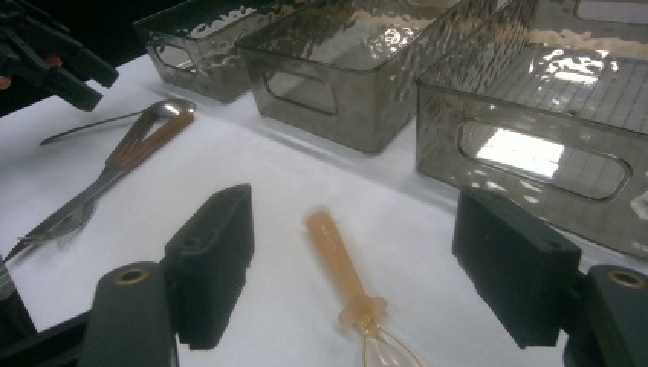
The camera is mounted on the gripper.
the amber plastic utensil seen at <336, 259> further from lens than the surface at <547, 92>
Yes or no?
no
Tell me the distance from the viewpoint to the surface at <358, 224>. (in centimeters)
about 23.3 centimeters
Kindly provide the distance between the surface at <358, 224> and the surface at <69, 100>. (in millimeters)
about 296 millimeters
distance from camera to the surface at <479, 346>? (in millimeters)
about 166 millimeters
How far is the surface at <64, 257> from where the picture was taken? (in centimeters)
about 25.1 centimeters
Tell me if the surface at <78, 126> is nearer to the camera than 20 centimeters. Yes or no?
no
